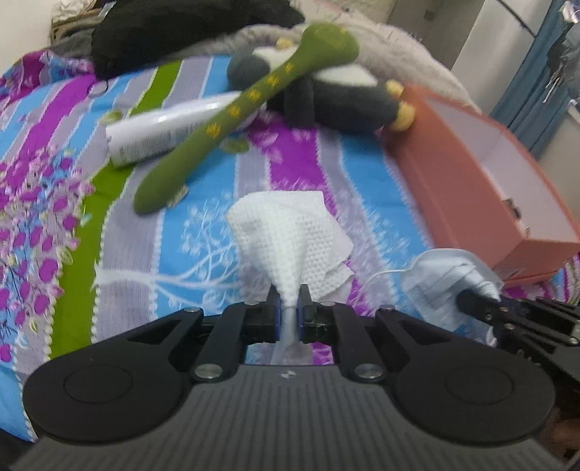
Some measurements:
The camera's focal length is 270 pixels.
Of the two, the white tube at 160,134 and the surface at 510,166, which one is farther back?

The surface at 510,166 sits farther back.

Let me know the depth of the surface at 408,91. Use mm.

391 millimetres, roughly.

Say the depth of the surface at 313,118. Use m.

It's 0.405 metres away.

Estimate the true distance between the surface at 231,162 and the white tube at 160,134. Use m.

approx 0.101 metres

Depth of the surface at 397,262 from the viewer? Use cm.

It's 29.1 centimetres away.

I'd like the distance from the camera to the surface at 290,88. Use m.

Looks like 0.373 metres.

